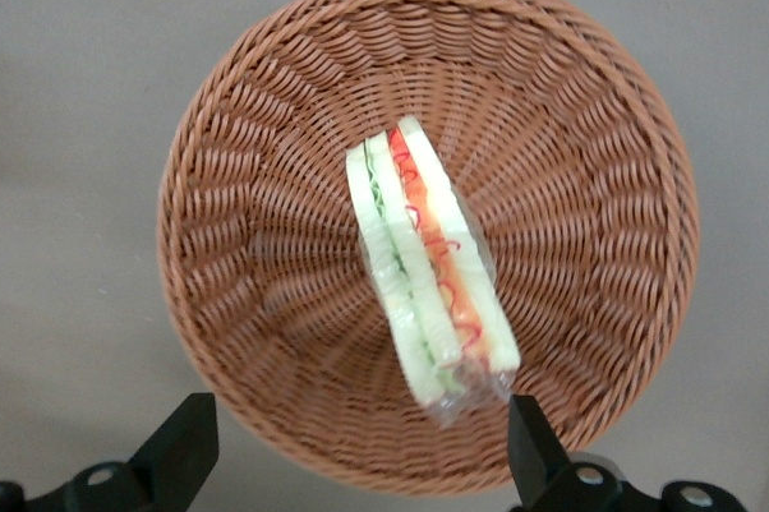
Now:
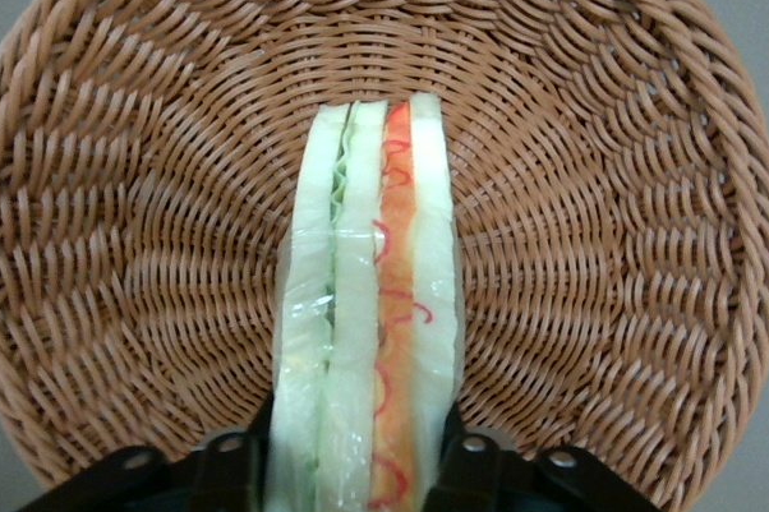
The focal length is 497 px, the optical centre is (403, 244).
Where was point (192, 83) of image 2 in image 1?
[262, 166]
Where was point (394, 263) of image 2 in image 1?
[426, 225]
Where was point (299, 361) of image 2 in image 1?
[395, 298]
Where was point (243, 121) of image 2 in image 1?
[303, 177]
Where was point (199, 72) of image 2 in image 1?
[264, 157]
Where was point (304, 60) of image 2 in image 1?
[327, 123]
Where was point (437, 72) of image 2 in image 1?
[413, 95]
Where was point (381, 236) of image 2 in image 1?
[414, 213]
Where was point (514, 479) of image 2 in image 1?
on the gripper
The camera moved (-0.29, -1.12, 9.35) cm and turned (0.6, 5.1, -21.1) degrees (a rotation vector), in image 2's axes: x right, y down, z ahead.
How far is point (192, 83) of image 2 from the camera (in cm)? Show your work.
Same point in image 1: (262, 166)
Lens distortion: small
Without the rotation = (262, 166) rotated by (-0.6, -5.1, 21.1) degrees = (252, 114)
Shift in x = 252 - 192 = 60 px
Pixels from centre = 252 - 403 = -151 px
Depth = (focal length × move right - pixels from centre × move ahead) / shift = (497 × (-0.29) - (-151) × 9.35) / 60 = (-144.13 - (-1411.85)) / 60 = 1267.72 / 60 = 21.1 cm
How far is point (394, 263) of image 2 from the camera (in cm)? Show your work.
Same point in image 1: (426, 225)
Lens distortion: small
Without the rotation = (426, 225) rotated by (-0.6, -5.1, 21.1) degrees = (387, 232)
Shift in y = 232 - 263 = -31 px
Pixels from centre = 232 - 244 = -12 px
Depth = (focal length × move down - pixels from centre × move ahead) / shift = (497 × (-1.12) - (-12) × 9.35) / (-31) = (-556.64 - (-112.2)) / (-31) = -444.44 / (-31) = 14.3 cm
